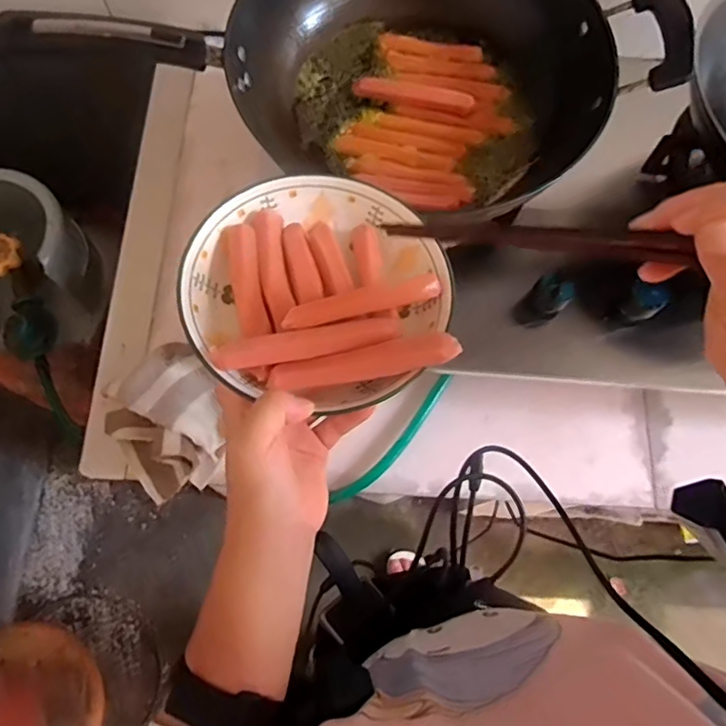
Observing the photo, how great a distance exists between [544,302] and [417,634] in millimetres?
344

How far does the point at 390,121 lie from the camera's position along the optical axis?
580mm

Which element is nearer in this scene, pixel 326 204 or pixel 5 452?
pixel 326 204

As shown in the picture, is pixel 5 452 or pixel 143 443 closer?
pixel 143 443

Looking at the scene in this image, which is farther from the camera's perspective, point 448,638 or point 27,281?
point 27,281

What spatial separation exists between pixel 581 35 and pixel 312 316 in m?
0.426

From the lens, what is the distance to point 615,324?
643 mm

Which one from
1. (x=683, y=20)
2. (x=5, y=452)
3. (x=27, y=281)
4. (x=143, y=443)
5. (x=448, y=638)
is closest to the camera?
(x=448, y=638)

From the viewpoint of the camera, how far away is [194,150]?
31.06 inches

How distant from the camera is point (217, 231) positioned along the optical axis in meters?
0.407

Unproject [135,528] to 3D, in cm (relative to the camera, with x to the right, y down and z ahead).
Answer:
(-52.4, 38.2, 133.7)

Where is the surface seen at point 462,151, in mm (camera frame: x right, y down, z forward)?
(99, -211, 578)

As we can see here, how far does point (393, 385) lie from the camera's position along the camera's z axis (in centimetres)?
37.6

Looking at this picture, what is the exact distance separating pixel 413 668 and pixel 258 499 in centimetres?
15.9

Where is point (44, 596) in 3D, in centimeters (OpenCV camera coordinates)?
(-69.8, 51.1, 127.1)

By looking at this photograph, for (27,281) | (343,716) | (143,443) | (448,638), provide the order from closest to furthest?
1. (343,716)
2. (448,638)
3. (143,443)
4. (27,281)

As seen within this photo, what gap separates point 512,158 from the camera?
577mm

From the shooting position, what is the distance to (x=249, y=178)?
0.757 meters

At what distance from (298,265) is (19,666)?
0.936 meters

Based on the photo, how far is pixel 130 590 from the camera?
1307mm

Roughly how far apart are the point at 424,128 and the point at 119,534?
1155mm

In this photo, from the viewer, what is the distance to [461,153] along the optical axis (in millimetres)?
578

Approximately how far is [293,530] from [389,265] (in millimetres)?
200
